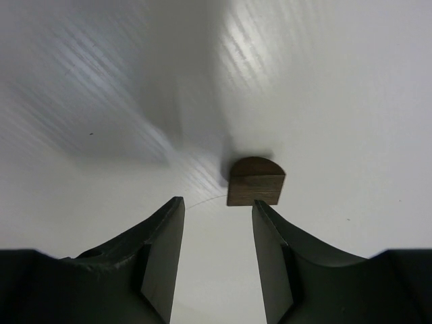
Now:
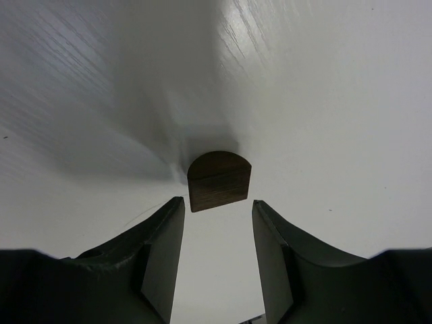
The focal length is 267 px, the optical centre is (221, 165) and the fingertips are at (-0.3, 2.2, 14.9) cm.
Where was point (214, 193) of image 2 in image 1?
[248, 192]
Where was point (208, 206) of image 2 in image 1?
[242, 203]
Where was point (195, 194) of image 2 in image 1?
[233, 190]
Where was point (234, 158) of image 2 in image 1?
[269, 164]
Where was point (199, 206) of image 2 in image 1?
[234, 201]
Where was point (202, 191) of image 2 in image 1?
[239, 188]
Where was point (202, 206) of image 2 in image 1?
[237, 202]
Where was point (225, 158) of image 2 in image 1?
[261, 163]
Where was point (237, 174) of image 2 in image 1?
[271, 179]
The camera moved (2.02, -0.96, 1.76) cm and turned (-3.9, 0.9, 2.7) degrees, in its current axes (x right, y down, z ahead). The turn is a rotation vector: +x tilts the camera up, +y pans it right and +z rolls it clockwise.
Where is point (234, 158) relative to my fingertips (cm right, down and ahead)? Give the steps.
In image 1: (269, 164)
Lens distortion: small
Without the rotation = (269, 164) rotated by (3.9, -0.9, -2.7) degrees = (264, 144)
Shift in x = 264 - 234 = 30 px
Pixels from centre = 264 - 221 = 43 px
Depth = (focal length * move right - pixels from centre * move ahead) / shift = (267 * 2.02 - 43 * 1.76) / 30 = (539.34 - 75.68) / 30 = 463.66 / 30 = 15.5 cm
Right of the camera = (x - centre x) * depth / focal length = (234 - 221) * 15.5 / 267 = 0.8 cm
Down from the camera = (y - centre y) * depth / focal length = (158 - 165) * 15.5 / 267 = -0.4 cm
Offset = (right, down, depth) - fingertips = (0.8, -0.4, 15.5) - (-0.3, 2.2, 14.9) = (1.1, -2.6, 0.6) cm
Would the fingertips close on that exact spot? no
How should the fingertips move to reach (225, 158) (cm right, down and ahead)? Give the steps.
In image 1: (261, 163)
Lens distortion: small
Without the rotation = (261, 163) rotated by (3.9, -0.9, -2.7) degrees = (256, 143)
Shift in x = 256 - 225 = 31 px
Pixels from centre = 256 - 221 = 35 px
Depth = (focal length * move right - pixels from centre * move ahead) / shift = (267 * 2.02 - 35 * 1.76) / 31 = (539.34 - 61.6) / 31 = 477.74 / 31 = 15.4 cm
Right of the camera = (x - centre x) * depth / focal length = (225 - 221) * 15.4 / 267 = 0.2 cm
Down from the camera = (y - centre y) * depth / focal length = (158 - 165) * 15.4 / 267 = -0.4 cm
Offset = (right, down, depth) - fingertips = (0.2, -0.4, 15.4) - (-0.3, 2.2, 14.9) = (0.5, -2.6, 0.5) cm
Would the fingertips close on that exact spot? no
